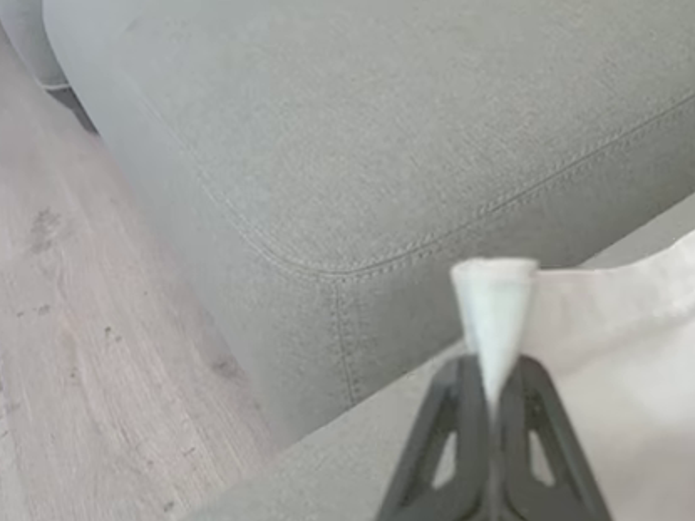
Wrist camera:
**Give me the depth of the surface at (x=265, y=52). [millimeters]**
705

**Is it the surface at (x=97, y=474) or the surface at (x=496, y=392) that's closer to the camera?**
surface at (x=496, y=392)

**Distance between the surface at (x=161, y=302) and the surface at (x=10, y=483) please
[millimeters]**
294

**the depth at the surface at (x=262, y=61) (millimeters)?**
697

